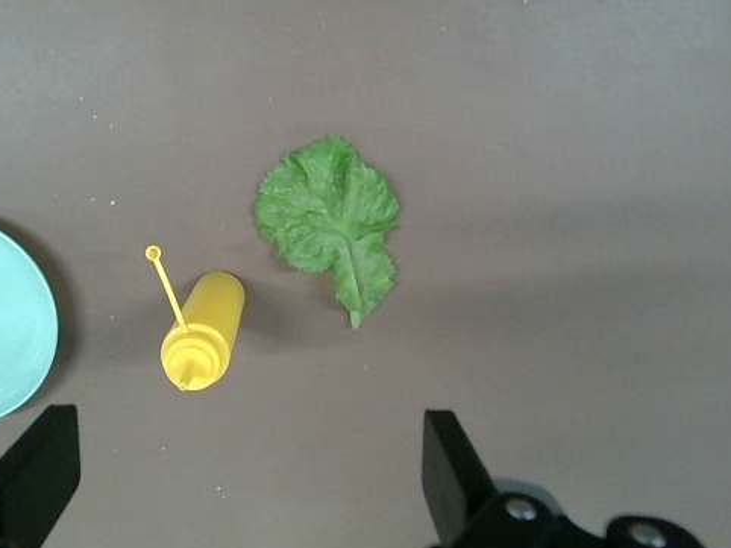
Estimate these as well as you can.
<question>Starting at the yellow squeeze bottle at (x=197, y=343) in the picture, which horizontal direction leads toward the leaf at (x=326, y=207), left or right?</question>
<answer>Right.</answer>
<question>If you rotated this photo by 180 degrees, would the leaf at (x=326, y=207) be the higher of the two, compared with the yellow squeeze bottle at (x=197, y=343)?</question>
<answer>No.</answer>
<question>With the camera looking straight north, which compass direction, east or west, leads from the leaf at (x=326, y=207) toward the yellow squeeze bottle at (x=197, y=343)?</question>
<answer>West.</answer>
